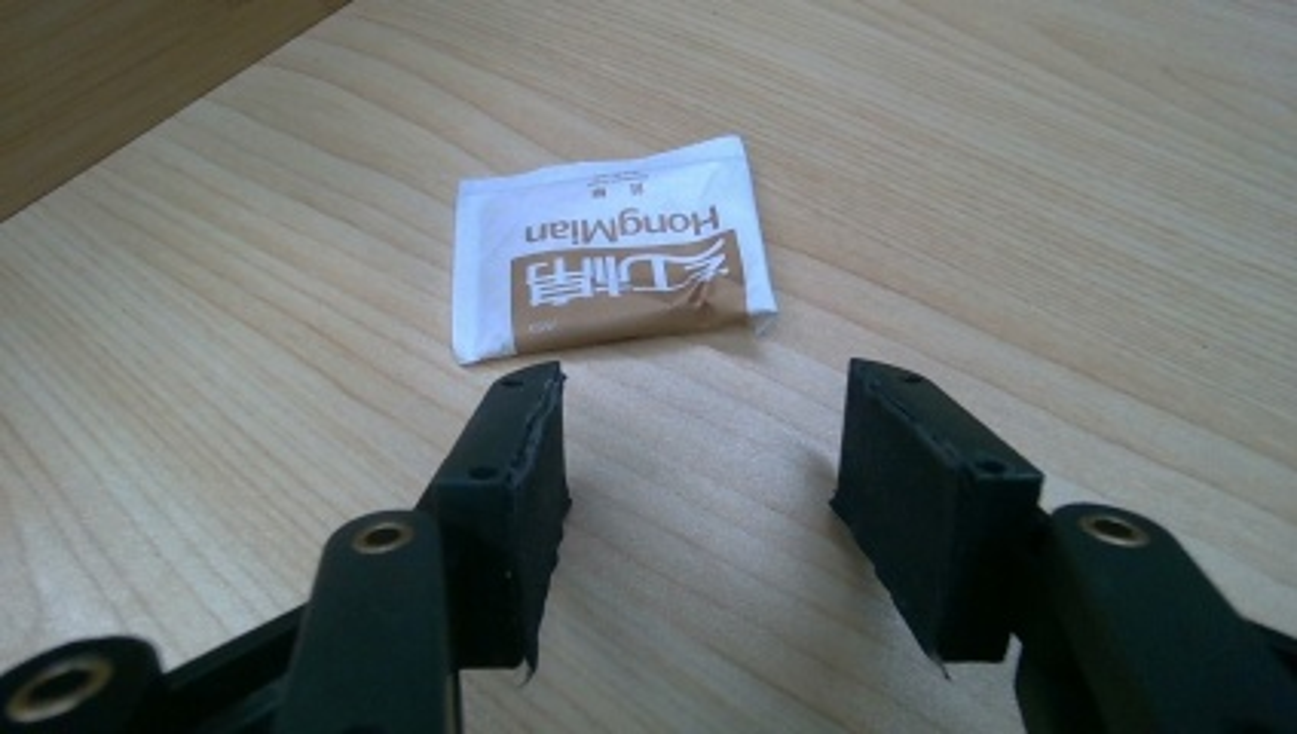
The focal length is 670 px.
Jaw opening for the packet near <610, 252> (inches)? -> Something like 2.4in.
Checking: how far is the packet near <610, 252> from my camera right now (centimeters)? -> Roughly 12.7cm from the viewpoint.
